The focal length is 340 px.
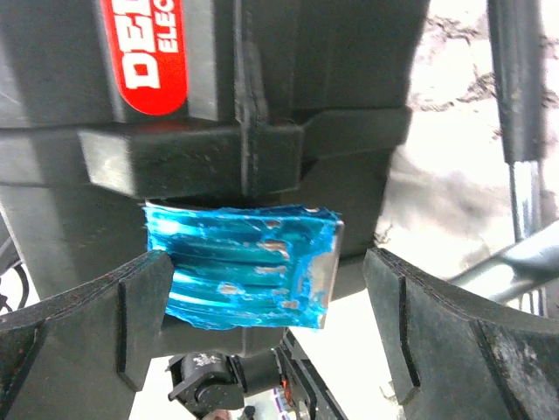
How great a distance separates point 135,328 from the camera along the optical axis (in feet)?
0.364

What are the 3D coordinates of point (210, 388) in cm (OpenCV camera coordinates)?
(-9.0, 21.9, 42.5)

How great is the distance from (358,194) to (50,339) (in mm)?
170

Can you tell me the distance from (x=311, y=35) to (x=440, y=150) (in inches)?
3.65

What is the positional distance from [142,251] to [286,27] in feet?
0.378

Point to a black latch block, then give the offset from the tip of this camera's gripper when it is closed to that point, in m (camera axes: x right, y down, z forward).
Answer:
[263, 153], offset (-0.001, -0.042, -0.019)

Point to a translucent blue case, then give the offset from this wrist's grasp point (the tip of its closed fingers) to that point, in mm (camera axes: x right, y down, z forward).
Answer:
(240, 276), offset (-12, 8, -2)

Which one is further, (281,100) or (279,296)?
(279,296)

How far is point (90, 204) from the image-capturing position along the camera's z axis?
0.463 feet

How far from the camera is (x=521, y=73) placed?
0.130m

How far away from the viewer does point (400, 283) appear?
0.107 metres

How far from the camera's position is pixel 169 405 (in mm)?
427

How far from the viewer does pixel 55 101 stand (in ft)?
0.383

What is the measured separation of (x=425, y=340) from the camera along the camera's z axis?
89 mm

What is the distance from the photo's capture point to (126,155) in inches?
4.63

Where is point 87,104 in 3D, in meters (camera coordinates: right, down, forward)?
(-0.069, -0.038, 0.120)

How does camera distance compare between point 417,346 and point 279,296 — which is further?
point 279,296

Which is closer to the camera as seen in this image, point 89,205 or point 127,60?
point 127,60

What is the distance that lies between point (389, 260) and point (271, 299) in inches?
2.22
